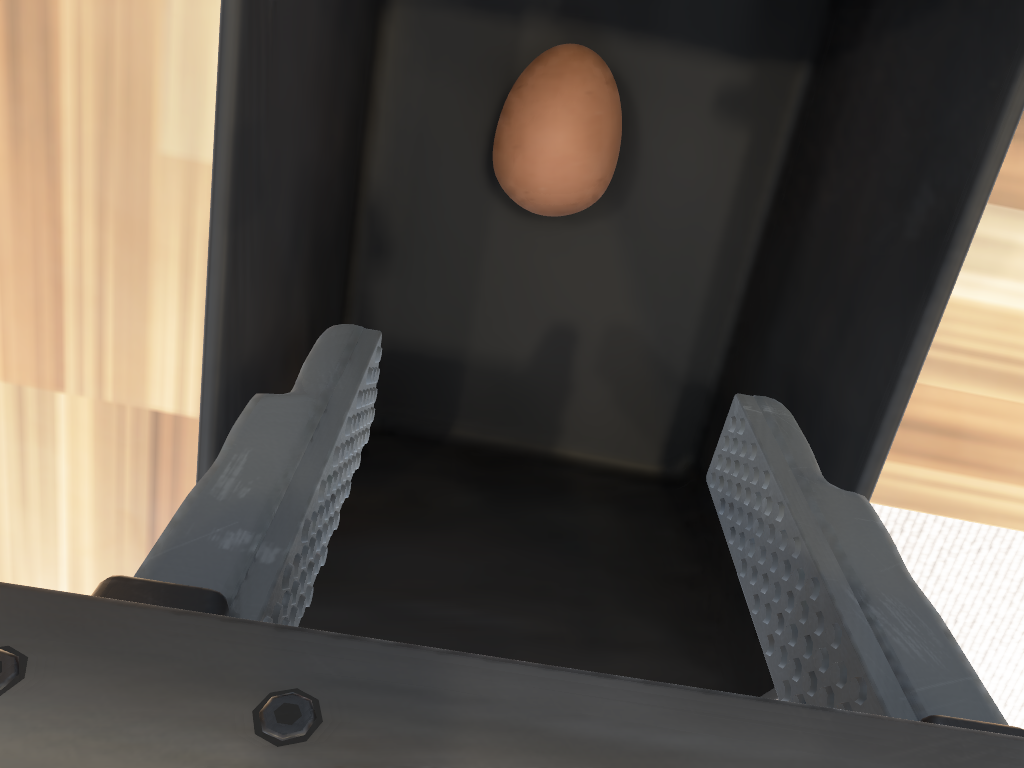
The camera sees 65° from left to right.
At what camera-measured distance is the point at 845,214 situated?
0.231 metres

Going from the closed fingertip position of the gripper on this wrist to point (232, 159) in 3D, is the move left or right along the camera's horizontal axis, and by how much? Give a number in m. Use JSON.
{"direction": "left", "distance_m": 0.068}

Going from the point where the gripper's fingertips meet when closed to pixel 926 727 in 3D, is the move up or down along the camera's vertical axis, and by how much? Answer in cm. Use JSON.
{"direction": "down", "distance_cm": 2.4}

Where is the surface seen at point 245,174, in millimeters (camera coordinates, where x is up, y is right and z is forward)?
(47, -60, 181)

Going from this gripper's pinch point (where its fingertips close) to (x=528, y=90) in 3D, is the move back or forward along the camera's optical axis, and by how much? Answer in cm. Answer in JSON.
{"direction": "forward", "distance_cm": 10.6}

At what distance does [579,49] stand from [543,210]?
5.2 centimetres

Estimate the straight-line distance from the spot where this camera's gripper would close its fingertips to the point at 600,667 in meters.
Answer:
0.103

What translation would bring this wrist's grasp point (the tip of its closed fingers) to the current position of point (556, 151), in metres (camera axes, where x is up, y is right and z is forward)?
(0.079, 0.007, 0.104)

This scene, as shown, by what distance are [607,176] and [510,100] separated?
0.041 metres

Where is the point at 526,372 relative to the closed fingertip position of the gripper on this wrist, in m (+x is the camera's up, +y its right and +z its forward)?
(0.009, -0.001, 0.174)

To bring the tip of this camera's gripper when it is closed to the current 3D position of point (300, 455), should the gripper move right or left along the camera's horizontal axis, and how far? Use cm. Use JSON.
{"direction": "left", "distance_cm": 3.5}

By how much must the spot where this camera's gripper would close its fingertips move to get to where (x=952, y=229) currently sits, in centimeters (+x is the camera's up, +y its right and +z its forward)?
(3.8, 8.8, 2.0)

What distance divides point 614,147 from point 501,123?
38 mm

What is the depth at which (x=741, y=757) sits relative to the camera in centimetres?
6.0

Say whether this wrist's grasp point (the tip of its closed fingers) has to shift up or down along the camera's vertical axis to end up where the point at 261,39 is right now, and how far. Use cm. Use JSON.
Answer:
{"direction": "up", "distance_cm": 8.0}

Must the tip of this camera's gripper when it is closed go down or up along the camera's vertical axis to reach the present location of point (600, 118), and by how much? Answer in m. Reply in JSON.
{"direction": "up", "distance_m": 0.090}

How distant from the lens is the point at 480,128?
294 millimetres

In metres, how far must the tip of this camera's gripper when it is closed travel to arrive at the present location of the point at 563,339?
0.171

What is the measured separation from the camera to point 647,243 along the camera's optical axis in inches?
12.06

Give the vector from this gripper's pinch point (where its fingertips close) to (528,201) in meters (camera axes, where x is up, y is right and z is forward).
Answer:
(0.066, -0.002, 0.118)
